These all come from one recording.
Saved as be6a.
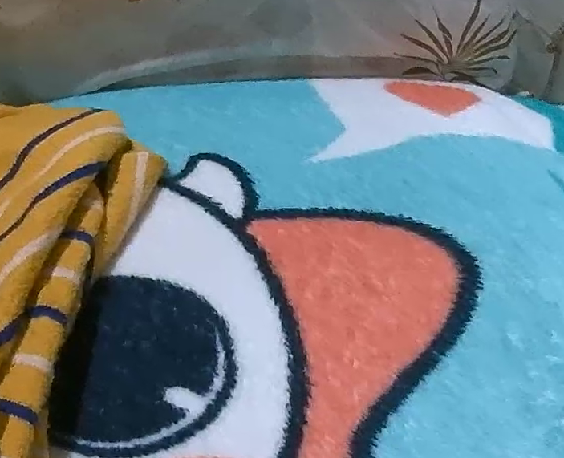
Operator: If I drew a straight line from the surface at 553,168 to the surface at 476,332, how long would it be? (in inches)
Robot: Roughly 5.5 in.
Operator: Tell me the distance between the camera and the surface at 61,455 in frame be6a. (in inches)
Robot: Roughly 6.8 in.
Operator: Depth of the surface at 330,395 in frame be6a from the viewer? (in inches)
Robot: Roughly 7.3 in.
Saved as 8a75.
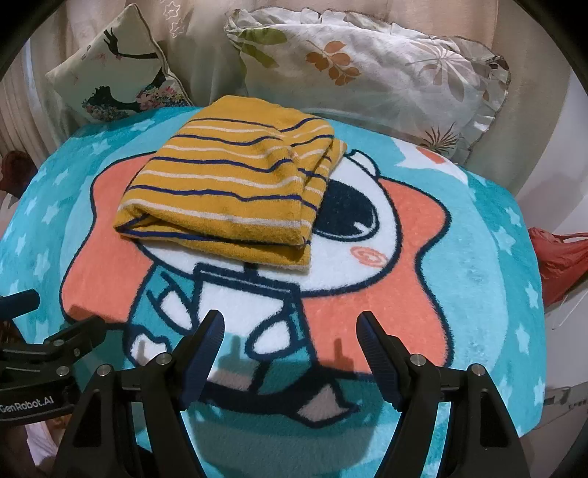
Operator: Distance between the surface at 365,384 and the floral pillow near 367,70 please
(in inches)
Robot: Roughly 15.3 in.
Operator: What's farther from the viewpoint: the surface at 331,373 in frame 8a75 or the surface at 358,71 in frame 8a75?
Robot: The surface at 358,71 in frame 8a75.
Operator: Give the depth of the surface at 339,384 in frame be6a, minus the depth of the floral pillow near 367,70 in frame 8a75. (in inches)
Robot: -2.0 in.
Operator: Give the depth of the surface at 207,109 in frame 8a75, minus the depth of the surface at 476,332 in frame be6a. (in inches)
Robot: 3.4 in.
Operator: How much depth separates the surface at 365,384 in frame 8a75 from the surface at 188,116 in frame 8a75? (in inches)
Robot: Roughly 7.1 in.
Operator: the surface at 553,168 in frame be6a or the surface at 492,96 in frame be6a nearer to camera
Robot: The surface at 553,168 in frame be6a.
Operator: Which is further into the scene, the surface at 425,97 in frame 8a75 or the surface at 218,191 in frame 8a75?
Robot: The surface at 425,97 in frame 8a75.
